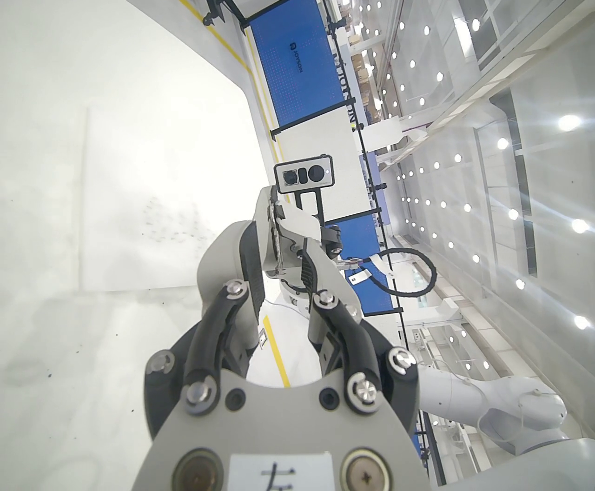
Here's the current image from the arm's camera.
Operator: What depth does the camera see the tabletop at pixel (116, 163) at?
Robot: 24.4 cm
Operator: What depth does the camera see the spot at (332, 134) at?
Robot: 289.2 cm
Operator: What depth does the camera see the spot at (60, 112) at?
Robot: 19.5 cm
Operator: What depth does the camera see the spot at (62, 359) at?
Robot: 17.1 cm
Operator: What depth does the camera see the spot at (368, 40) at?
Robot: 441.5 cm
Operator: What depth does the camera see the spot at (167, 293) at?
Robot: 28.3 cm
